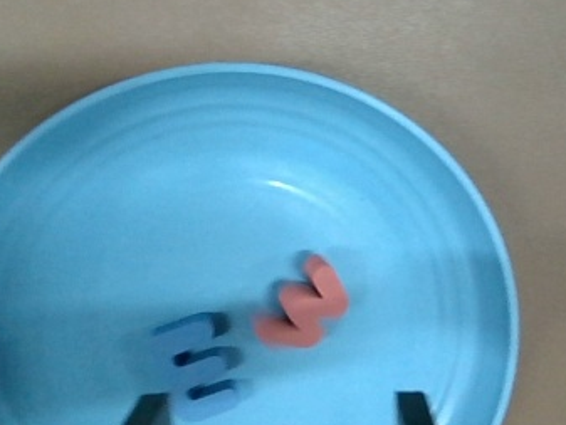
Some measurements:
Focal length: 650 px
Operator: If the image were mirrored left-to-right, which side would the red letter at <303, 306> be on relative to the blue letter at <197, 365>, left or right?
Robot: left
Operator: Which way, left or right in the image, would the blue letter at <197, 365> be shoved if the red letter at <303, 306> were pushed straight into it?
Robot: left
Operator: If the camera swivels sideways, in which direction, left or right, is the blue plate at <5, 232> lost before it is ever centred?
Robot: right
